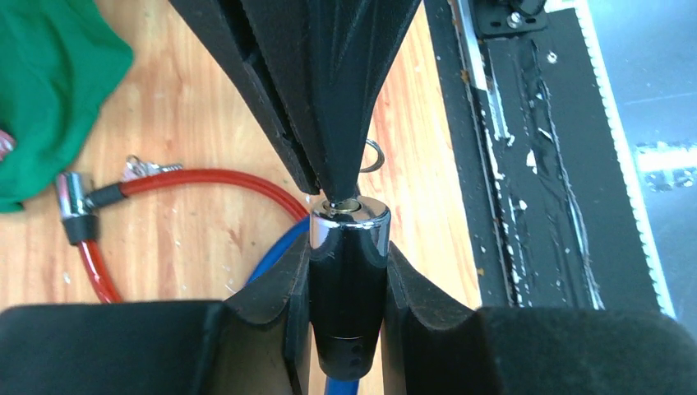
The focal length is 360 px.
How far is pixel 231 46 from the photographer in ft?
0.211

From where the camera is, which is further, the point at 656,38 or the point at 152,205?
the point at 656,38

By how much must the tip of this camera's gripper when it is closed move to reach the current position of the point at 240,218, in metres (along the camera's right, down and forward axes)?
(-0.100, -0.003, 0.165)

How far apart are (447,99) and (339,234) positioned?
281mm

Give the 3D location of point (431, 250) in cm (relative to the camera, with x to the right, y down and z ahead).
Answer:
(6.6, 4.3, 30.9)

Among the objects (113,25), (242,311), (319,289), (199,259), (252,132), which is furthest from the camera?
(113,25)

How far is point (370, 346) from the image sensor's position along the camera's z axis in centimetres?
11.5

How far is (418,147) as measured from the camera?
32.8 cm

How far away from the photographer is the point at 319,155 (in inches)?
3.24

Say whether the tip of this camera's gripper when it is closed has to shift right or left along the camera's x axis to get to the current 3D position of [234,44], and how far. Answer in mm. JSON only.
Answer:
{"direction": "left", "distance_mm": 21}

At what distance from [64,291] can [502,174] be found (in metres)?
0.398

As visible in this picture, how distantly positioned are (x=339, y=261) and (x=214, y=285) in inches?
9.39

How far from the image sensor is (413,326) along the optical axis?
0.063m

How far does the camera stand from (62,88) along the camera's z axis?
0.324 metres

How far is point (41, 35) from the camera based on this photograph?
0.324 meters

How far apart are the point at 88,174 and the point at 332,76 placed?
0.348 metres

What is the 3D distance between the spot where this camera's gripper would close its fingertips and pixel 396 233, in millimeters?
167

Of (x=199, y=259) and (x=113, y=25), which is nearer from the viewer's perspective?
(x=199, y=259)

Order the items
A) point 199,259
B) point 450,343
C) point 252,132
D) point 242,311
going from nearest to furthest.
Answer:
point 450,343
point 242,311
point 199,259
point 252,132

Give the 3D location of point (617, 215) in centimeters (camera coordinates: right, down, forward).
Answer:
(23.4, 1.2, 31.2)

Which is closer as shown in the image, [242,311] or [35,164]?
[242,311]

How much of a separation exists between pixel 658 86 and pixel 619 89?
0.038 meters

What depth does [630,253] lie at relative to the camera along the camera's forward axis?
1.004 feet

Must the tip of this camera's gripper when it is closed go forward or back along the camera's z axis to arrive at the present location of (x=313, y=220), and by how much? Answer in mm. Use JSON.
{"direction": "back", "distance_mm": 44}

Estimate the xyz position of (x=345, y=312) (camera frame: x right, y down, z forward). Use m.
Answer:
(-0.003, 0.033, 0.107)

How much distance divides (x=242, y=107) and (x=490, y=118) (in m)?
0.234

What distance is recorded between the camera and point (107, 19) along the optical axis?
1.155 ft
